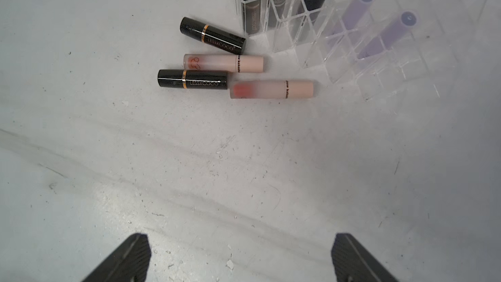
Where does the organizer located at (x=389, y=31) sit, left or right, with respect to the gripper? The organizer located at (x=389, y=31) lies to the gripper's right.
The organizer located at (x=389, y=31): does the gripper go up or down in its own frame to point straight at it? In the gripper's frame, the vertical direction toward the organizer located at (x=389, y=31) is up.
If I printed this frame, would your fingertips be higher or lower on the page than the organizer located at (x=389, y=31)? In the frame, the fingertips appear lower than the organizer located at (x=389, y=31).
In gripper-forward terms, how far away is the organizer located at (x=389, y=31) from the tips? Counting only the direction the gripper points, the organizer located at (x=389, y=31) is ahead of the jaw tips by 161 mm.
